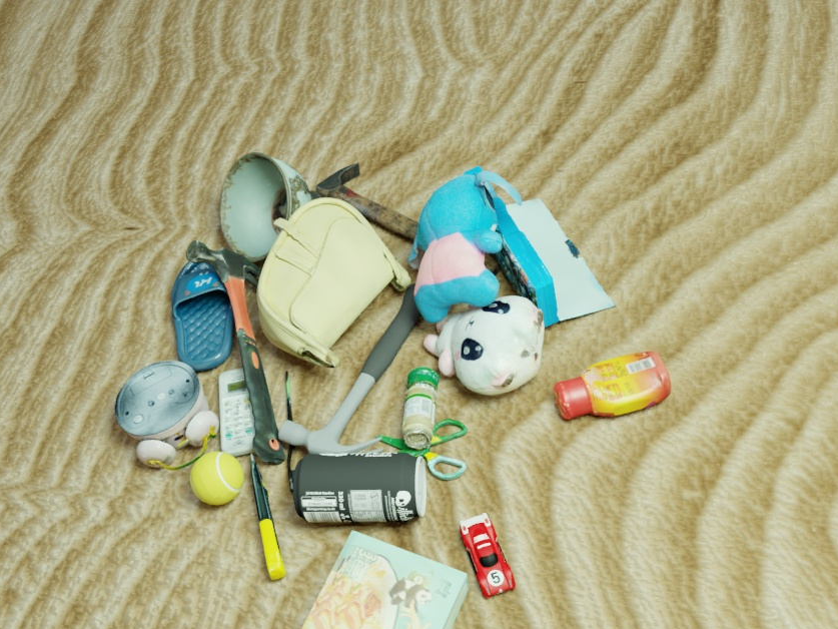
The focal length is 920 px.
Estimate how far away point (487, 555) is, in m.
1.014
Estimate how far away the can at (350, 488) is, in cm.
107.5
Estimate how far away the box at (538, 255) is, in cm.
125.2
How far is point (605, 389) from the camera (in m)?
1.095
